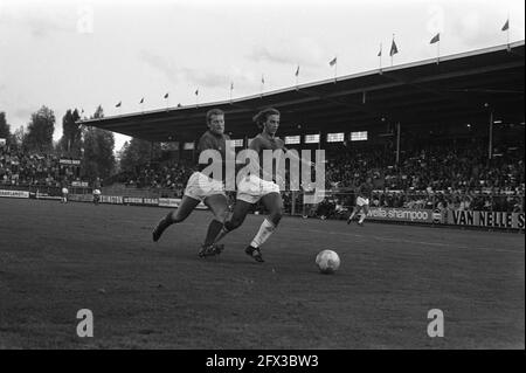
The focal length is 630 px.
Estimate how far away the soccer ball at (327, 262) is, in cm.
749.2
